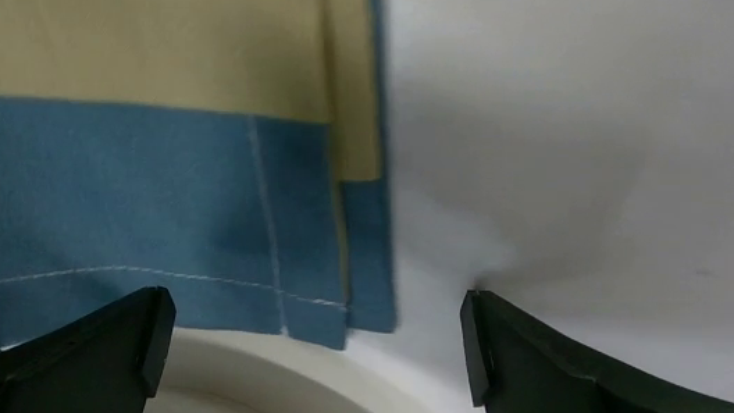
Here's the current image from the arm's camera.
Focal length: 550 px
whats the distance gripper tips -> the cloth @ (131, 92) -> That's about 71 mm.
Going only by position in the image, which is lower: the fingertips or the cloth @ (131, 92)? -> The fingertips are lower in the image.
